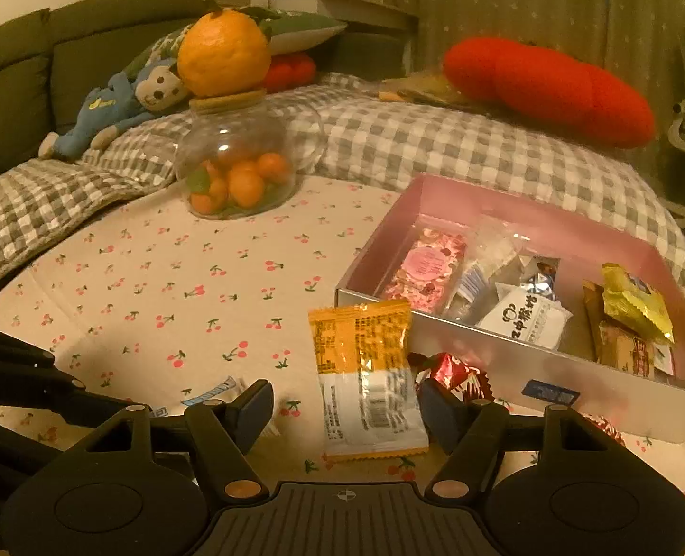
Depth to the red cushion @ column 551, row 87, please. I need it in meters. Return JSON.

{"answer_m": 0.355}

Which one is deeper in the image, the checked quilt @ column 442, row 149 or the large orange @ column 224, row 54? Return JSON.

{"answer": "checked quilt"}

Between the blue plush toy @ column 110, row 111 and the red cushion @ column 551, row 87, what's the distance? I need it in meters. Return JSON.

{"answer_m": 0.726}

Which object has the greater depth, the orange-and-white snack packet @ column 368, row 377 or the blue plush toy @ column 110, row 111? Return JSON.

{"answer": "blue plush toy"}

